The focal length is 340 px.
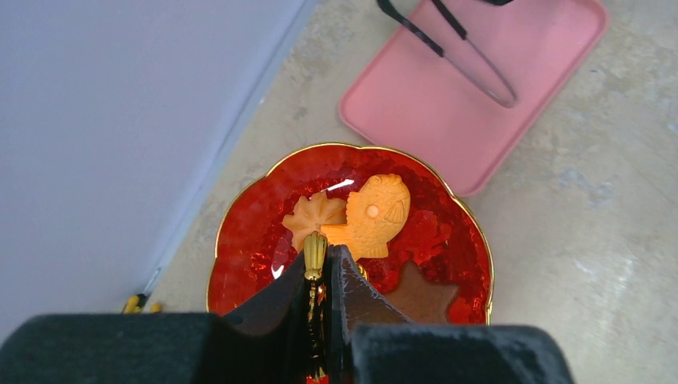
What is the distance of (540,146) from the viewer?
1.351 ft

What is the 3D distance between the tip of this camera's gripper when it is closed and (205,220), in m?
0.395

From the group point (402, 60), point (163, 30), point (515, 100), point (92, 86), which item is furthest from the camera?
point (402, 60)

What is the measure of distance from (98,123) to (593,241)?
55.6 centimetres

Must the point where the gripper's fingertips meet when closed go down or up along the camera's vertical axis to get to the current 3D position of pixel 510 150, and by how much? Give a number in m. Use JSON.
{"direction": "up", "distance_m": 0.079}

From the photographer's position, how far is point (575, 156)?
0.400 m

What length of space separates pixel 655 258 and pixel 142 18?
0.602 metres

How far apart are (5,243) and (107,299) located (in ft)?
0.523

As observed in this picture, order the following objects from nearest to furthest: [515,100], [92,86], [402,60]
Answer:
[92,86], [515,100], [402,60]

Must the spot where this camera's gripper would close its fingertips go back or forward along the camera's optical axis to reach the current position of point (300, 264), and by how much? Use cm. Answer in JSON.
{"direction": "back", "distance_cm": 3.2}

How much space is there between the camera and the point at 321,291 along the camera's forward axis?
3.85 inches

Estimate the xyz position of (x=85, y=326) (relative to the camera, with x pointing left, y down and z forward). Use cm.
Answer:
(2.5, 1.3, 3.3)

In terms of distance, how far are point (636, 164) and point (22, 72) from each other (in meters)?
0.621

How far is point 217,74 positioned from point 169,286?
30.4cm

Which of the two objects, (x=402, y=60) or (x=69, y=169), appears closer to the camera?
(x=69, y=169)

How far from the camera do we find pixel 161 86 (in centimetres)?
41.1

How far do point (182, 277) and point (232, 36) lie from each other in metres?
0.342

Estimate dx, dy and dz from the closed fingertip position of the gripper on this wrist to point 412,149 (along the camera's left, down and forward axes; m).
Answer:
(-0.096, -0.085, 0.296)

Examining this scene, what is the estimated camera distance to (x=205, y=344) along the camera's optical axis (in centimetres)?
3.2

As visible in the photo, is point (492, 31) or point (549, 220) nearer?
point (549, 220)

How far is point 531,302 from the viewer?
37.8cm

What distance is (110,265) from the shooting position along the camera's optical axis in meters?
0.447

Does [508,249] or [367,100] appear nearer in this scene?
[508,249]

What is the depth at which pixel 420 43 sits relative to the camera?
0.473 metres

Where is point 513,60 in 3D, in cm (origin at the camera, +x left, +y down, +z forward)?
(-21.8, -17.4, 43.9)

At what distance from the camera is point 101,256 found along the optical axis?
16.93 inches

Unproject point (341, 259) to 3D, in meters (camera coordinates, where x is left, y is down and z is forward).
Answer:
(0.001, 0.023, 0.121)
